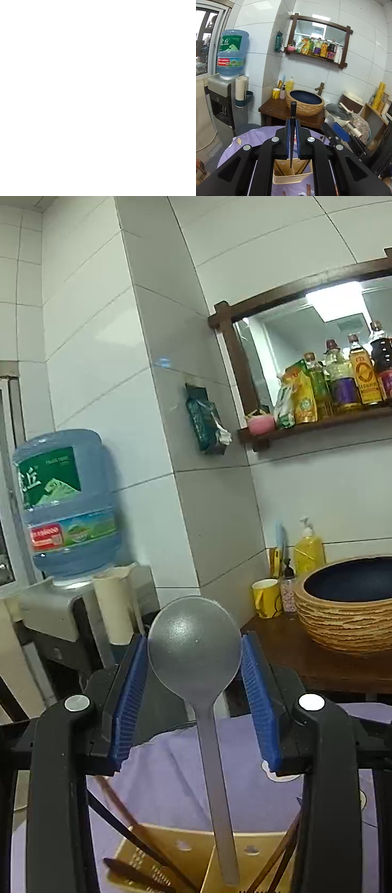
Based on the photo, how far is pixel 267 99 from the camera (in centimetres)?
100.1

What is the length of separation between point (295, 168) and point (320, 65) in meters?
1.04

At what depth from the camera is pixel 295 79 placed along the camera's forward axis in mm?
1140

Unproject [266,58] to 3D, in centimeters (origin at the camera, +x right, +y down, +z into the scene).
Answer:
(-23.2, -33.2, 71.8)

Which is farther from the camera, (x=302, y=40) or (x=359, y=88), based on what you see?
(x=359, y=88)

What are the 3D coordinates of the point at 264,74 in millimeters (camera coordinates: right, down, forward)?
(-260, -208, 783)

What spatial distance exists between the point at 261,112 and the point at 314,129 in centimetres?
54.9

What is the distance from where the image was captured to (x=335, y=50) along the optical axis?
84.9 cm

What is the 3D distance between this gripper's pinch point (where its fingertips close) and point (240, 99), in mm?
652

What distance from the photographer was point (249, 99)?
75.6 centimetres

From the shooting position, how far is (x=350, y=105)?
34.64 inches

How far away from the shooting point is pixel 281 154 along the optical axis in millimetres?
64

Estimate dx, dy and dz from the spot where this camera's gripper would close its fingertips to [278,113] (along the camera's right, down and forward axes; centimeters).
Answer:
(-13.8, 10.3, 68.7)

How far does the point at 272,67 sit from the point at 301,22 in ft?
2.29

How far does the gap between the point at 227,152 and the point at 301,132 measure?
494 mm

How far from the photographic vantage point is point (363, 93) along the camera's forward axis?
1.03 meters

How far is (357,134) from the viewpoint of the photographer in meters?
0.57

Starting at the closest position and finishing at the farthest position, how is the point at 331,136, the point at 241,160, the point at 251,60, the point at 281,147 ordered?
the point at 241,160, the point at 281,147, the point at 331,136, the point at 251,60

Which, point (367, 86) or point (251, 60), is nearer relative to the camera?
point (251, 60)

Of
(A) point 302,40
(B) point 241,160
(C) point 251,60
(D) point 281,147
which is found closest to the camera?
(B) point 241,160

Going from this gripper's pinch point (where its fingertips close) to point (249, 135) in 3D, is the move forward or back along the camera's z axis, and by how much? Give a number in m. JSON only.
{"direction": "forward", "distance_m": 0.359}

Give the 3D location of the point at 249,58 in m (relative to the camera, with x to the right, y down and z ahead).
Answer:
(-0.413, -0.362, 0.728)

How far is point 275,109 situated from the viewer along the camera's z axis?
2.841 feet

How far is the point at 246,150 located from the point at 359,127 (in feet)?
3.07

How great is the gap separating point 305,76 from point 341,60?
0.48m

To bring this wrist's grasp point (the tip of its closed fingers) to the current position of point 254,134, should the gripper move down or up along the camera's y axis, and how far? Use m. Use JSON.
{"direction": "down", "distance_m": 0.191}

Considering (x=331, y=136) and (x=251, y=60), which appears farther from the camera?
(x=251, y=60)
